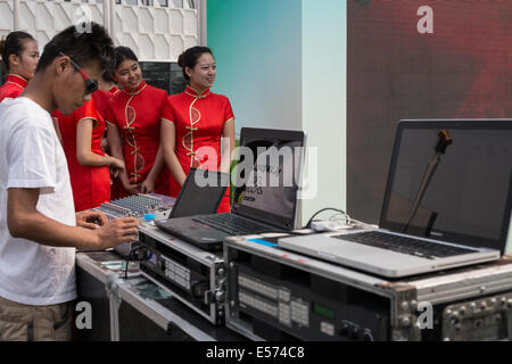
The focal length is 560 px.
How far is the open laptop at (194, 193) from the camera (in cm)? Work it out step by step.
Edge pixels: (170, 211), (224, 211)
True size ≈ 17.9 cm
Size in the image = 224 − 170 = 54 px
Depth = focal length × true size ÷ size in the image = 560 × 17.9 ÷ 54 = 185.6 cm
